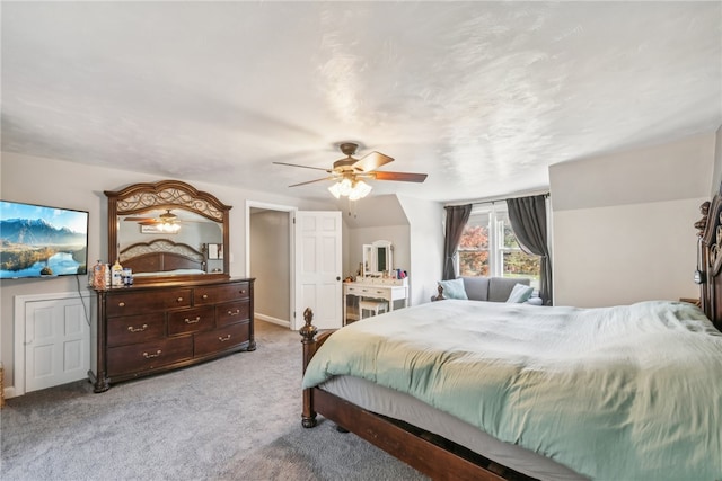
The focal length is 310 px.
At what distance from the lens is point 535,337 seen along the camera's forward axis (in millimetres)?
2170

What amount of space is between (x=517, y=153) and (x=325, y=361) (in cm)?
257

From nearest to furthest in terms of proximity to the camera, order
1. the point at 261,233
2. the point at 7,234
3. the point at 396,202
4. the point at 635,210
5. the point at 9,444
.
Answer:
the point at 9,444 < the point at 7,234 < the point at 635,210 < the point at 396,202 < the point at 261,233

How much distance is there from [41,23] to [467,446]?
105 inches

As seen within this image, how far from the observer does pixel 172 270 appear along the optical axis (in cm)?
387

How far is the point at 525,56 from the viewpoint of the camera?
1513mm

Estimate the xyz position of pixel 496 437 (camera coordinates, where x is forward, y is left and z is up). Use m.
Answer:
(1.43, -0.62, -0.90)

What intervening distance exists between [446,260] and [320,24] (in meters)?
5.18

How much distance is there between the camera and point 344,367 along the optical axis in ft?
6.84

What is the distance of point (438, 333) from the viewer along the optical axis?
223cm

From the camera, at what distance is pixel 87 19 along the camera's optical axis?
4.07 ft

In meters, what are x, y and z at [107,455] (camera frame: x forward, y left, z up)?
(2.07, 1.67, -1.42)

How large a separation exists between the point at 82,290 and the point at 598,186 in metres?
5.64

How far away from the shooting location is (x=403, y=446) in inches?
71.4

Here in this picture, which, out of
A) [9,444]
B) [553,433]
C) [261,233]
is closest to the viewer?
[553,433]

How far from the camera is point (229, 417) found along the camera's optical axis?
2.54m

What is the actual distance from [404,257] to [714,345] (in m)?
4.20

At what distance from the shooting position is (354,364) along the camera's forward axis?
6.70ft

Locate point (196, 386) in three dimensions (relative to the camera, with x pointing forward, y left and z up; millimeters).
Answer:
(3109, 1624, -1451)

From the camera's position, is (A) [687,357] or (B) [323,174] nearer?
(A) [687,357]

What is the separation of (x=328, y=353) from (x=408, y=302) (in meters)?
3.37

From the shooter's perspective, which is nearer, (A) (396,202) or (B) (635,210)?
(B) (635,210)

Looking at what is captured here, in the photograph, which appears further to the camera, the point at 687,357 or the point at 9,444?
the point at 9,444
